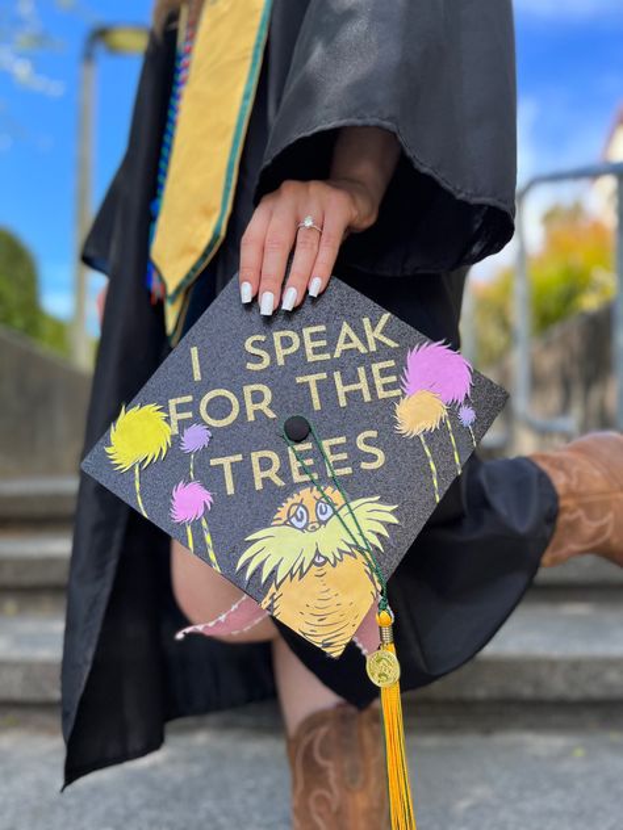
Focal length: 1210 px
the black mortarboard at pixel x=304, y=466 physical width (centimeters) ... 28.0
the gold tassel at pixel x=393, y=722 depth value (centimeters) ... 91.4
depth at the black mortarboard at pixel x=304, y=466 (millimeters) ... 916
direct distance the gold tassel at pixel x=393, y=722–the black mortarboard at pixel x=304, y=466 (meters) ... 0.204
